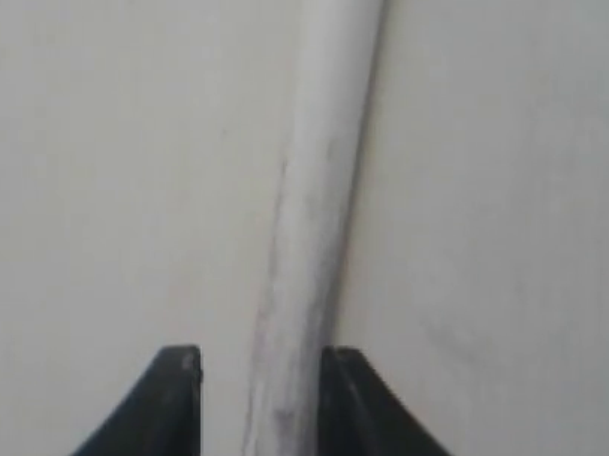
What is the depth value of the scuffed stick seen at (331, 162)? 0.147 m
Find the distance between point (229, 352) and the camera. 0.165 m
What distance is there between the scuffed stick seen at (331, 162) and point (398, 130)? 0.015 m
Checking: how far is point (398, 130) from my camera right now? 0.142 m
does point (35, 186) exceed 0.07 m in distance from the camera Yes
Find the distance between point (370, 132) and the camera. 0.144 m
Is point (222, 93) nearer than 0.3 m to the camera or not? Yes
